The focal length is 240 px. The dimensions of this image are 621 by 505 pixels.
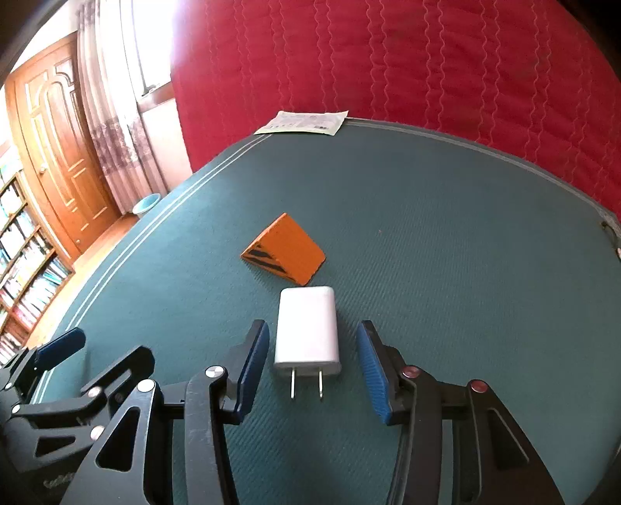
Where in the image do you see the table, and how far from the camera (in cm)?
(446, 218), 18.5 cm

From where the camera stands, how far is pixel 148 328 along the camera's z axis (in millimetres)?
142

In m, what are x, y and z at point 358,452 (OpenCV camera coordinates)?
(0.022, 0.089, 0.086)

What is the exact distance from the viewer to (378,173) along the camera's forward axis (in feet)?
0.787

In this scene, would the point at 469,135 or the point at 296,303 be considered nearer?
the point at 296,303

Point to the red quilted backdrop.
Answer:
(427, 66)

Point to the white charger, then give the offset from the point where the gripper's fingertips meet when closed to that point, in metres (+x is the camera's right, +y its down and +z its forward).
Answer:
(309, 328), offset (-0.002, -0.006, -0.019)

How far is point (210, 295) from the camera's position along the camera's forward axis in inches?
6.18

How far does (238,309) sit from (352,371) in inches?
3.16

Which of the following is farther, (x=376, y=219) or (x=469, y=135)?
(x=469, y=135)

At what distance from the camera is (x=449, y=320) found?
126 millimetres

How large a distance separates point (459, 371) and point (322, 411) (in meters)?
0.077

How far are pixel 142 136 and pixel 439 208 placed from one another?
1.908 meters

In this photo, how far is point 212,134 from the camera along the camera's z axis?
1.891 feet

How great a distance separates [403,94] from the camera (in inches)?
12.61

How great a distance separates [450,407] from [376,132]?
369 mm

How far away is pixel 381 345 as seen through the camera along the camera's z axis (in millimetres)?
94

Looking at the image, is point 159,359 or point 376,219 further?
point 376,219

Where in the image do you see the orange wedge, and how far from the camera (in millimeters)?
(285, 249), 154 millimeters

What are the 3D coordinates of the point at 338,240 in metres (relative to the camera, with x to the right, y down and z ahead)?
(0.021, -0.018, 0.179)

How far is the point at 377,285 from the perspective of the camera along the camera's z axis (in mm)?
149
